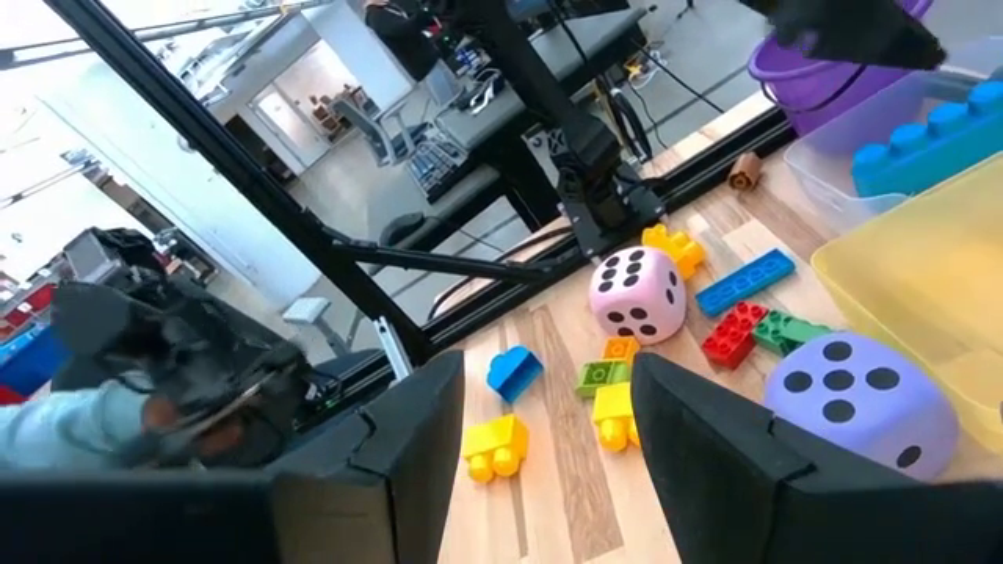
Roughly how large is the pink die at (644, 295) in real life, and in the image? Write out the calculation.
Real size ≈ 10.2 cm
Endpoints: (590, 295), (685, 295)
Size in the image = 685 - 590 = 95 px
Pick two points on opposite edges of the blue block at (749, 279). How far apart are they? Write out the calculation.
Real size ≈ 9.6 cm
Endpoints: (700, 307), (787, 258)
Size in the image = √((787 - 700)² + (307 - 258)²) = 100 px
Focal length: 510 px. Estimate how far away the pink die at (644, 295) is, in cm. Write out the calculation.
Depth = focal length × real size / size in the image = 510 × 10.2 / 95 = 54.8 cm
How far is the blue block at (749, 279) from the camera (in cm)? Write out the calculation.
Depth = focal length × real size / size in the image = 510 × 9.6 / 100 = 49.0 cm
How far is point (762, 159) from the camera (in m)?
0.671
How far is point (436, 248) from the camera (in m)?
1.078
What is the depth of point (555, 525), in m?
0.461
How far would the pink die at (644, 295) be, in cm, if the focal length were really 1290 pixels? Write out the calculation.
Depth = focal length × real size / size in the image = 1290 × 10.2 / 95 = 138.5 cm
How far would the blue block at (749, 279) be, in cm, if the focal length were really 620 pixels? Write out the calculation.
Depth = focal length × real size / size in the image = 620 × 9.6 / 100 = 59.5 cm
